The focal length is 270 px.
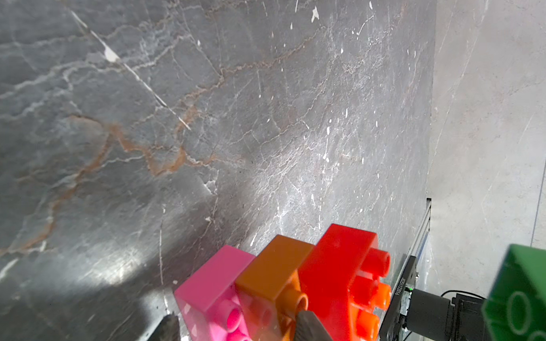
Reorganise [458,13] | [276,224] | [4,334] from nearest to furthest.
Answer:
1. [4,334]
2. [276,224]
3. [458,13]

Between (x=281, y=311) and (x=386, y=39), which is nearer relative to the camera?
(x=281, y=311)

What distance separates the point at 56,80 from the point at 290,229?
0.451 ft

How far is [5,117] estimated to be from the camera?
0.06 metres

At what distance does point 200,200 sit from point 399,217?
39.4 centimetres

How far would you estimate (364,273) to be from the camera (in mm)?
109

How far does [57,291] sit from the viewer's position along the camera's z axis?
66 mm

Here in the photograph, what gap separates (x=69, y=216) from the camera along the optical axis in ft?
0.22

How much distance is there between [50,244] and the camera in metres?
0.06

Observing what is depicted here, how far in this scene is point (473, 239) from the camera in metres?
0.72

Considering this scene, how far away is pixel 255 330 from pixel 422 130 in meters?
0.53

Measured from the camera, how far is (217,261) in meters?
0.11

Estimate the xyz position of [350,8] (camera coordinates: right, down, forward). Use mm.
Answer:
(57, -115, 218)

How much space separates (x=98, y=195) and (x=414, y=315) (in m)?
0.51

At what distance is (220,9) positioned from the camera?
0.11m

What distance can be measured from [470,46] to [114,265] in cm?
72.3

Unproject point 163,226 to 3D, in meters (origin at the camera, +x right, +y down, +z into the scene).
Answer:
(-0.041, 0.019, 0.093)

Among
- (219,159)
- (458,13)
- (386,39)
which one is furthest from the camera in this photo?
(458,13)

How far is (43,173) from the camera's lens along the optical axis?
62mm

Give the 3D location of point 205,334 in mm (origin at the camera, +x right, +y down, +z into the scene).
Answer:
(-26, 57, 94)

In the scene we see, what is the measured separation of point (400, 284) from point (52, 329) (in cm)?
50.1

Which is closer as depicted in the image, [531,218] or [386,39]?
[386,39]

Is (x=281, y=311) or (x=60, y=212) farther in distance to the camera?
(x=281, y=311)
